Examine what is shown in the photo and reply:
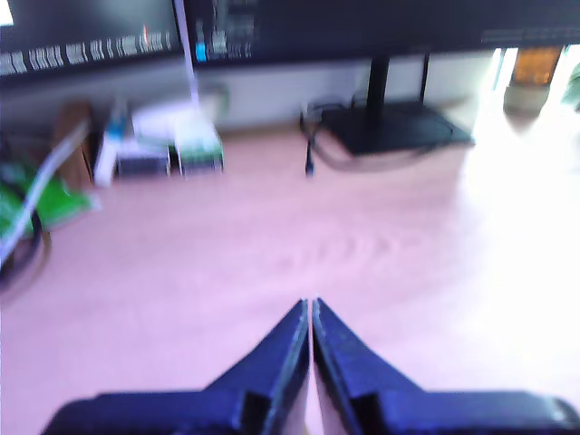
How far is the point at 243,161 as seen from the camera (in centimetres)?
49.6

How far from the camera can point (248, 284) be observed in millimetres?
317

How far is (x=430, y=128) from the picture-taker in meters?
0.570

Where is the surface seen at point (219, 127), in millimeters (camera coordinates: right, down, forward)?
(-110, -137, 591)

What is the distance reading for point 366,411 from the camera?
0.205 ft

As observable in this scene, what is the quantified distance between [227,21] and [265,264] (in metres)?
0.265

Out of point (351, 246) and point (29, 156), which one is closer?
point (351, 246)

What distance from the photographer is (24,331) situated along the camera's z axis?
277 millimetres

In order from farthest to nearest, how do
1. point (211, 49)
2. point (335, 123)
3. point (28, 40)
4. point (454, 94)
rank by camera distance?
point (454, 94), point (335, 123), point (211, 49), point (28, 40)

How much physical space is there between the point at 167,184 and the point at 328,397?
0.391m

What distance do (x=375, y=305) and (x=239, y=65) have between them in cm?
30.7

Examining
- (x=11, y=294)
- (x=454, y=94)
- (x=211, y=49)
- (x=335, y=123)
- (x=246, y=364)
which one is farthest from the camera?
(x=454, y=94)

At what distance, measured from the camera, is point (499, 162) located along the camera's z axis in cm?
49.6

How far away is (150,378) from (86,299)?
0.309 ft

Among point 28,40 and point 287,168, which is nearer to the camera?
point 28,40

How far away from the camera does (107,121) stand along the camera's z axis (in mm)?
510

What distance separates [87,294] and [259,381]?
0.885ft

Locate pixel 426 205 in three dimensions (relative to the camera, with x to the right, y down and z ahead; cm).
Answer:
(13.2, -1.7, 41.6)

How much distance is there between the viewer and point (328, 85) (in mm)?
620

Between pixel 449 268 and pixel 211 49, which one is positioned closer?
pixel 449 268

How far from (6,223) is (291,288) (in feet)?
0.873

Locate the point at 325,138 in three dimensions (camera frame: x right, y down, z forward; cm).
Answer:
(4.0, -11.5, 55.7)

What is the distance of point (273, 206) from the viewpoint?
0.412 metres
